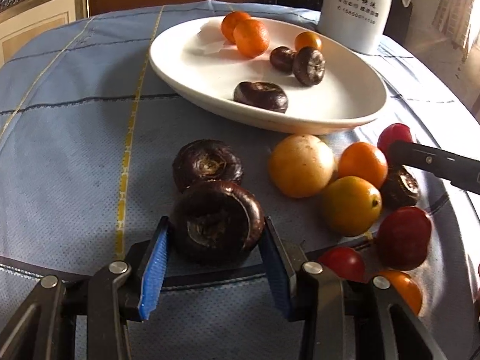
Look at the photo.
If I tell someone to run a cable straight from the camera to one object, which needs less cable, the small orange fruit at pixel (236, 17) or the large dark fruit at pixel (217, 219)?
the large dark fruit
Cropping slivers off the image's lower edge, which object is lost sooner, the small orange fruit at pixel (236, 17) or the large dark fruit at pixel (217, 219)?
the large dark fruit
